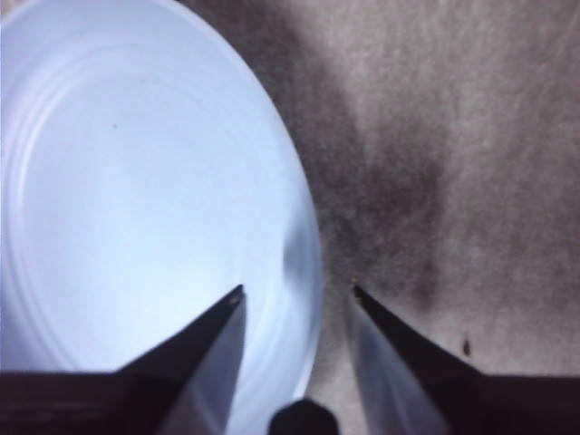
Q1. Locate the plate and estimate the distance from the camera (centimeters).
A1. [137, 181], 16.5 cm

